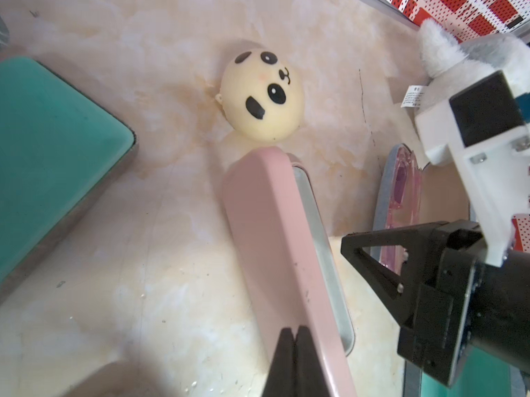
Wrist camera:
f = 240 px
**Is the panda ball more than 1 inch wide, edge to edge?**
Yes

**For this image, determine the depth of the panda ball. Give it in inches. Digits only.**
6.6

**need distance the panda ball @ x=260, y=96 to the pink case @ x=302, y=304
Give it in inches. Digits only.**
5.2

